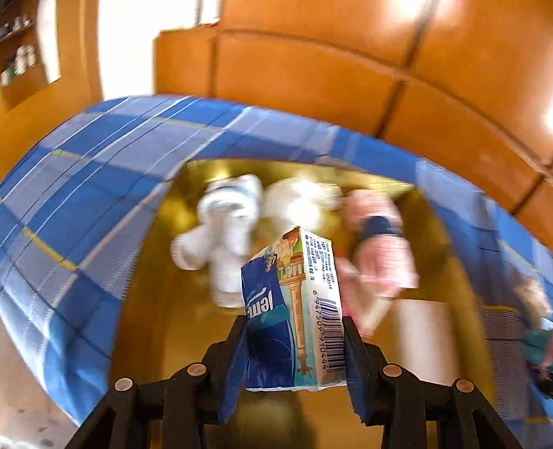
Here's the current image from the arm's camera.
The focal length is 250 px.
40 centimeters — is the gold-lined box at (x=152, y=297) closer than that to the camera?
1) No
2) Yes
2)
Of point (x=485, y=172) and point (x=395, y=383), which has the smaller depth?
1) point (x=485, y=172)
2) point (x=395, y=383)
2)
For point (x=479, y=190) and point (x=257, y=269), how much farther from the camera is the first?
1) 16.0 centimeters
2) 24.2 centimeters
2)
Seen from the camera, which is farther off, point (x=291, y=375) or point (x=217, y=60)?
1) point (x=217, y=60)
2) point (x=291, y=375)
1)
Tell me if point (x=473, y=356) is nearer to the camera than 30 centimeters.
1) Yes
2) No
1)
